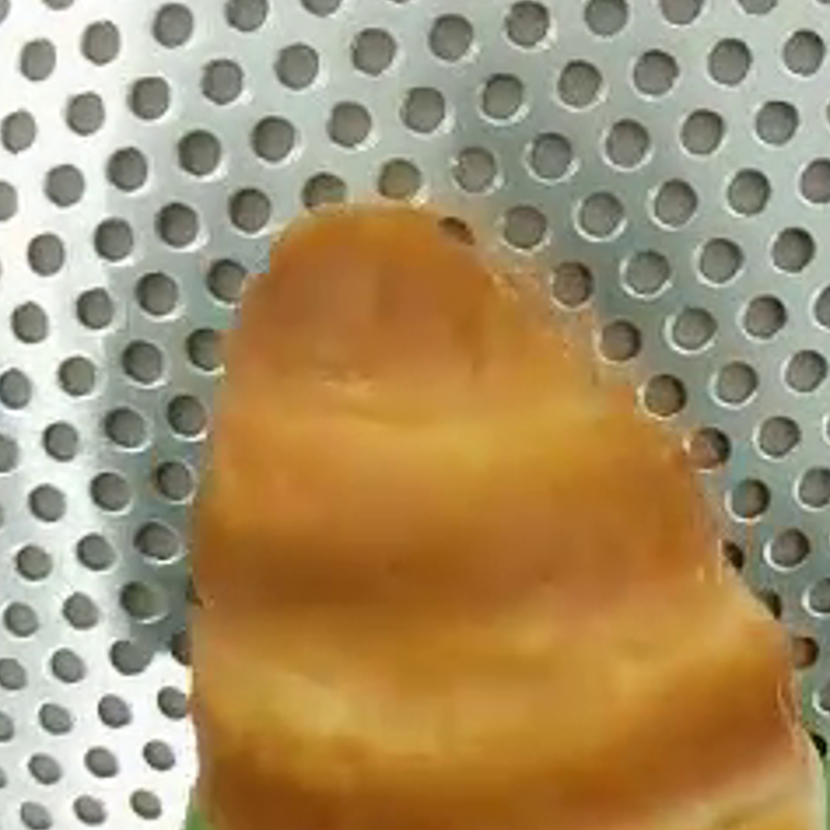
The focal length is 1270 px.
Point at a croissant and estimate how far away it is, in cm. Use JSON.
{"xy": [509, 793], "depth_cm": 9.7}
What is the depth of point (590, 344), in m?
0.14
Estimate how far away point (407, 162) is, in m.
0.13
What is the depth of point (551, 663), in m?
0.10
